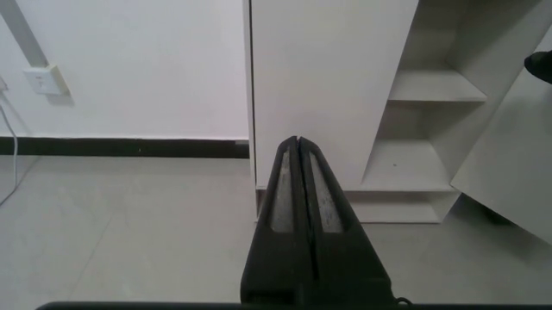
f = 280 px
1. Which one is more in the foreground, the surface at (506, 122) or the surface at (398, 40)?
The surface at (398, 40)
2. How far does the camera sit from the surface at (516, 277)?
717 mm
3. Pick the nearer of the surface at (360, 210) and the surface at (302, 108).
The surface at (302, 108)
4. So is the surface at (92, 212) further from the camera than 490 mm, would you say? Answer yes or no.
Yes
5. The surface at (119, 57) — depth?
794 mm
